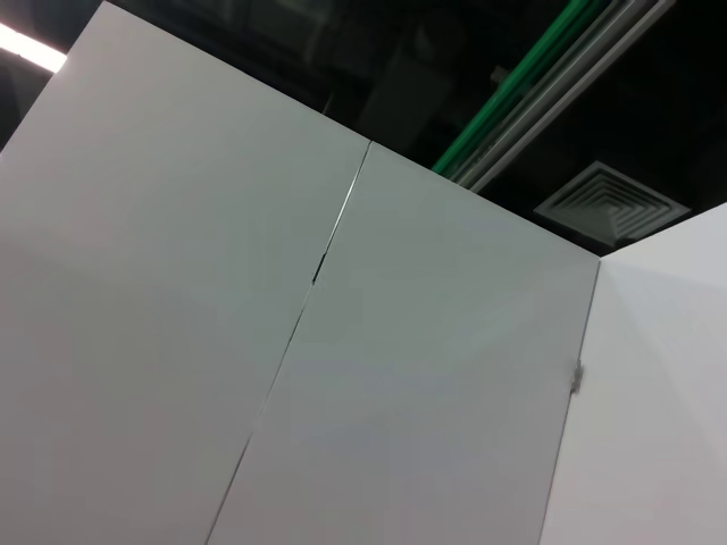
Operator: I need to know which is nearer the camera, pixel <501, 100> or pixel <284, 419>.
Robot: pixel <284, 419>
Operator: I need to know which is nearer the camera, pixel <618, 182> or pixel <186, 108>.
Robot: pixel <186, 108>
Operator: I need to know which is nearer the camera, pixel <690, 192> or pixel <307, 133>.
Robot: pixel <307, 133>
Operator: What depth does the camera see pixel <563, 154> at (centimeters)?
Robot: 300 centimetres
